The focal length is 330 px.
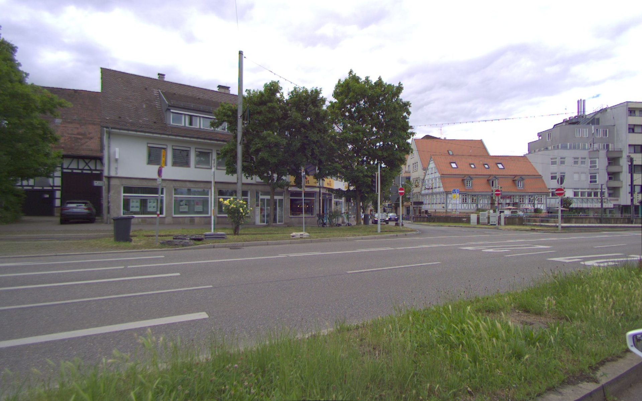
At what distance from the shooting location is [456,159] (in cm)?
6066

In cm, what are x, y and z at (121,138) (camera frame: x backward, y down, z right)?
(-2287, -432, -1404)

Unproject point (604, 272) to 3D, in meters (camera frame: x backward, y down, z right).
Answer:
(-4.73, 0.96, 4.04)

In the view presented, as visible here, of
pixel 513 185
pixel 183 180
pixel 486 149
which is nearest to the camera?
pixel 183 180

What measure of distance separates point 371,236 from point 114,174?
720 inches

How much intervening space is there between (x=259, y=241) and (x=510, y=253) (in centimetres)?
867

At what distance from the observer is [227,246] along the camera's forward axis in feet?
38.9

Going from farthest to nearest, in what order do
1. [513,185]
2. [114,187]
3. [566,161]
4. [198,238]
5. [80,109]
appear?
[566,161], [513,185], [80,109], [114,187], [198,238]

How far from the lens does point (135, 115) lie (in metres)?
23.8

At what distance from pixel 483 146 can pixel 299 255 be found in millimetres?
76113

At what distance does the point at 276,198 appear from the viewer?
2977cm

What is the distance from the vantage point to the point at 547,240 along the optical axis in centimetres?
1469

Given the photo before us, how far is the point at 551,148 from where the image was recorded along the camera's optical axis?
65763 millimetres

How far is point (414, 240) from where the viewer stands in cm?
1434

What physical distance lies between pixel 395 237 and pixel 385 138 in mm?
10388

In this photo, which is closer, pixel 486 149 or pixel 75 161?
pixel 75 161

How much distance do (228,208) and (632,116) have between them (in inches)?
3308

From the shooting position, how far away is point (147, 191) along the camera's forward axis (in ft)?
78.5

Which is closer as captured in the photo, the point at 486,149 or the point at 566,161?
the point at 566,161

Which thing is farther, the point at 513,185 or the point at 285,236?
the point at 513,185

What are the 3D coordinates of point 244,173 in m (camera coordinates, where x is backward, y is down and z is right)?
(-25.06, -2.17, -5.98)

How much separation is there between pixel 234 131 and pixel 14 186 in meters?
19.5

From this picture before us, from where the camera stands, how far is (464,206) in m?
56.1
